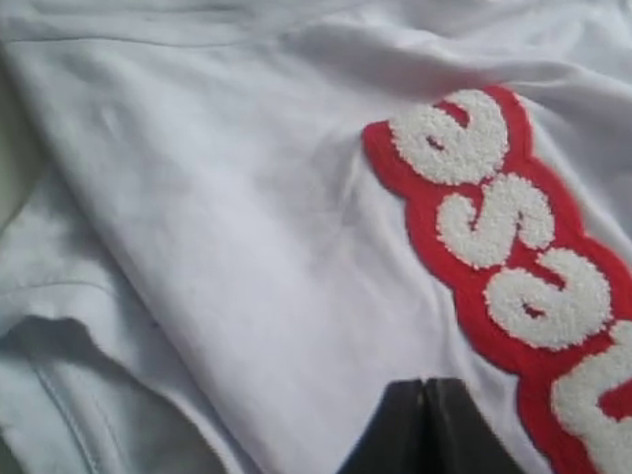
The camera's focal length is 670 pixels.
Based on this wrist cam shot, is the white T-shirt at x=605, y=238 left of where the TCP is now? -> no
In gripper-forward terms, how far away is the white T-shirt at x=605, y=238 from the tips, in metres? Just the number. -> 0.14
